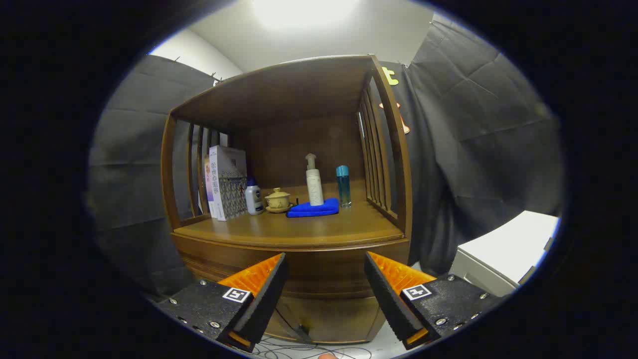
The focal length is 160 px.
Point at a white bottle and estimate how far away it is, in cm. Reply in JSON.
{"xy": [313, 180], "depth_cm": 50.3}
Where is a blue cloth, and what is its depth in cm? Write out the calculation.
Location: (304, 210)
Edges: (286, 214), (338, 205)
Size in pixels = sqrt((338 - 286)^2 + (214 - 205)^2) = 53 px
Physical size: about 14.1 cm
Depth = focal length * physical size / size in pixels = 160 * 14.1 / 53 = 42.6 cm
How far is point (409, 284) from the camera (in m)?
0.077
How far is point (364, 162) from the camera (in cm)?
56.1
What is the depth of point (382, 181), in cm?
35.2
